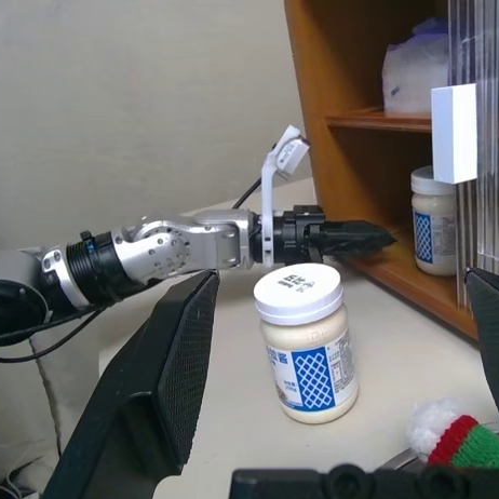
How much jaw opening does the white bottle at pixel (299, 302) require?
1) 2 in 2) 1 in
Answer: 1)
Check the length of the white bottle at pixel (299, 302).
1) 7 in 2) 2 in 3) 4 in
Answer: 3)
